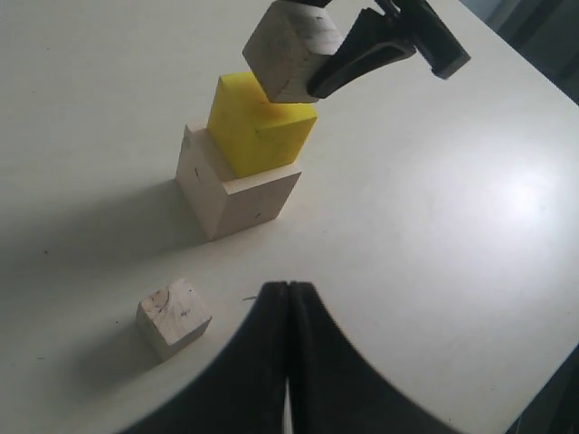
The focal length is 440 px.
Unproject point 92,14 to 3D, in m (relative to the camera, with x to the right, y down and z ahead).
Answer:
(-0.239, -0.223, 0.551)

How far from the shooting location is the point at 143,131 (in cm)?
47.0

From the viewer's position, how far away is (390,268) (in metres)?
0.468

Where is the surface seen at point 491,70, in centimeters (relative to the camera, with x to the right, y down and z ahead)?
(36.3, -22.5, 80.0)

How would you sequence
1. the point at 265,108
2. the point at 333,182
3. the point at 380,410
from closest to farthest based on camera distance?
the point at 380,410 → the point at 265,108 → the point at 333,182

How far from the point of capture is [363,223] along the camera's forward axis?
492mm

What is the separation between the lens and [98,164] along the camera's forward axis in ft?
1.407

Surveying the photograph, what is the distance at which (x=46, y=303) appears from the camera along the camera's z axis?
343mm

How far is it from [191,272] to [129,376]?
96mm

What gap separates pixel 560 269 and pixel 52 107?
23.79 inches

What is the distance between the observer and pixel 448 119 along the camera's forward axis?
0.665 m

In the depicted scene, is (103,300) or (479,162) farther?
(479,162)

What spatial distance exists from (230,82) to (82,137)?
0.188 metres

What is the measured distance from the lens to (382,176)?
0.546 meters

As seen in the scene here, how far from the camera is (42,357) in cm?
32.1

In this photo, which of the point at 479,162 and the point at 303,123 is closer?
the point at 303,123

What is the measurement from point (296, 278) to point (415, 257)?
14.6 centimetres

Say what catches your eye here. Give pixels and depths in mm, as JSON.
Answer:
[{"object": "small cube", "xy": [173, 316], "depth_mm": 328}]
